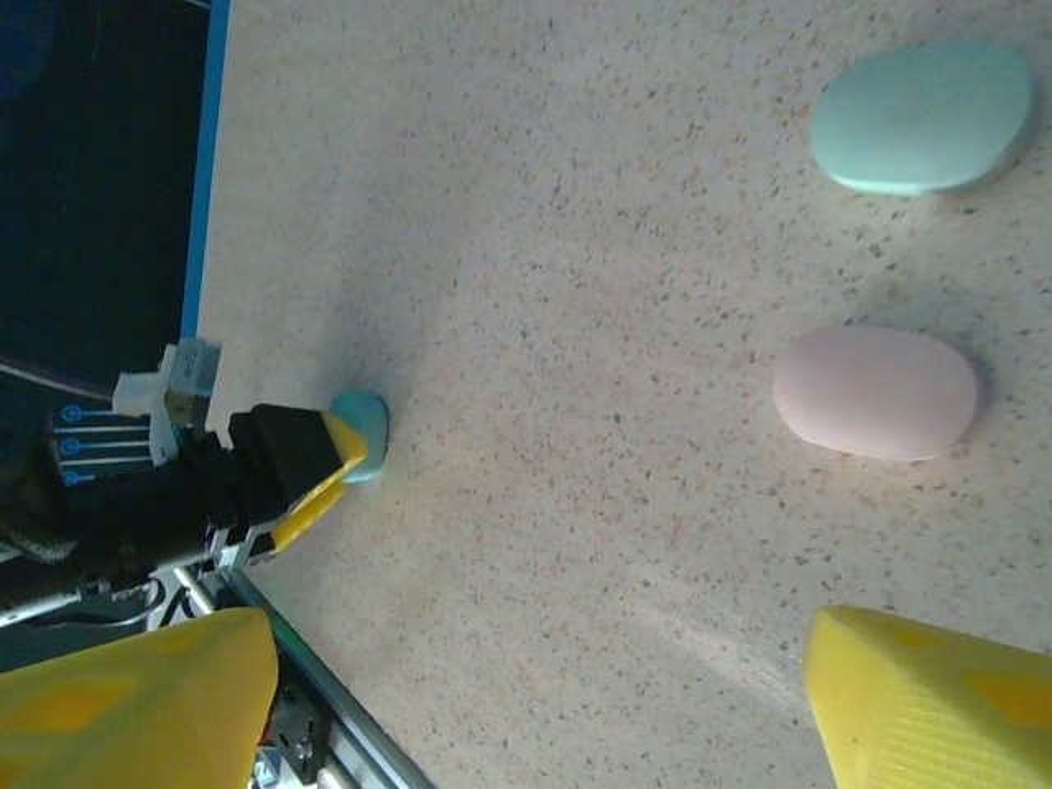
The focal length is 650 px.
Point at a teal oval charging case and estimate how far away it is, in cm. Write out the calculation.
Pixel: (929, 119)
Endpoints: (916, 47), (930, 193)
Apparent span = sqrt((930 - 916)^2 + (193 - 47)^2) = 147 px
Actual span: about 4.3 cm
Distance = focal length * actual span / apparent span = 650 * 4.3 / 147 = 19.0 cm
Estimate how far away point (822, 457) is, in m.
0.232
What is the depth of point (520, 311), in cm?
33.7
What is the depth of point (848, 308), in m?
0.226
